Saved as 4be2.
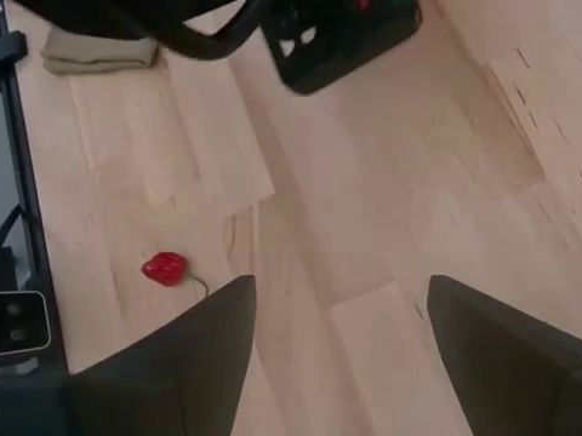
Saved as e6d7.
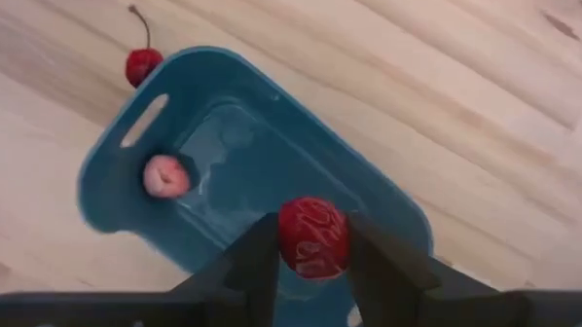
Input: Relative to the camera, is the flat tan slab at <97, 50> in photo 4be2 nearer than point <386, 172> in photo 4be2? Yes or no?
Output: no
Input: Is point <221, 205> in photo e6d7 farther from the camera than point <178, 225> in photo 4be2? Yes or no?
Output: no
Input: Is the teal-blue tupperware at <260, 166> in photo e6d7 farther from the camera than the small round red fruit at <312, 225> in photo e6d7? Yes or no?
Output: yes
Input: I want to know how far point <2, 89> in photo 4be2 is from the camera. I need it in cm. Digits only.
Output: 37.9
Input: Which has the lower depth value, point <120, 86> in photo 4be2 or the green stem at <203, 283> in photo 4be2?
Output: green stem at <203, 283> in photo 4be2
